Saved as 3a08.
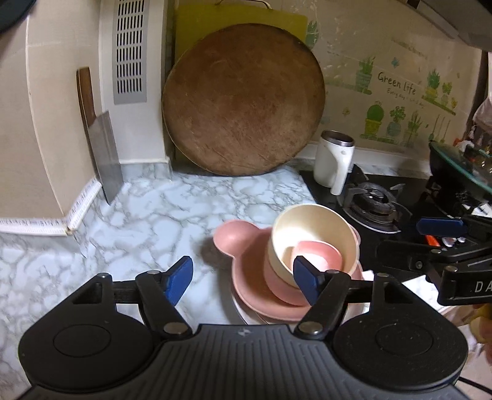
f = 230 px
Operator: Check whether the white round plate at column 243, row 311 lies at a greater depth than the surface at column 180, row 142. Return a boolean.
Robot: False
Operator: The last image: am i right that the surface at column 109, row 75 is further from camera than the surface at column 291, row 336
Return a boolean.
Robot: True
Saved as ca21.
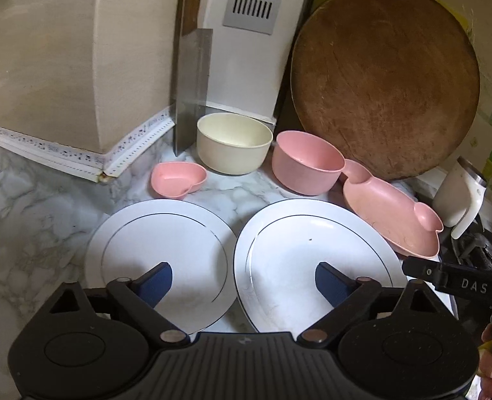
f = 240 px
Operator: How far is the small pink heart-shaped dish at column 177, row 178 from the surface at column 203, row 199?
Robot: Straight line: 0.048m.
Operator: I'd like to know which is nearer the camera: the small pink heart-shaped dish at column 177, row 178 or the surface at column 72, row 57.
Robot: The surface at column 72, row 57.
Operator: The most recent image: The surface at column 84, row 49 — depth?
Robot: Roughly 0.143m.
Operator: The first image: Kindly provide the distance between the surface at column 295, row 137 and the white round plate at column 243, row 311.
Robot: 0.442m or so.
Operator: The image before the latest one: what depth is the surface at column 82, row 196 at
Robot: Depth: 0.373m.
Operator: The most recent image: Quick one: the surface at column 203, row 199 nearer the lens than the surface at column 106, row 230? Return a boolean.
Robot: False
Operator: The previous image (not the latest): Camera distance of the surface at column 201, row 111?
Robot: About 0.467m.
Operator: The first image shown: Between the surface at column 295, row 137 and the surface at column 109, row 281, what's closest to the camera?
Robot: I'd say the surface at column 109, row 281.
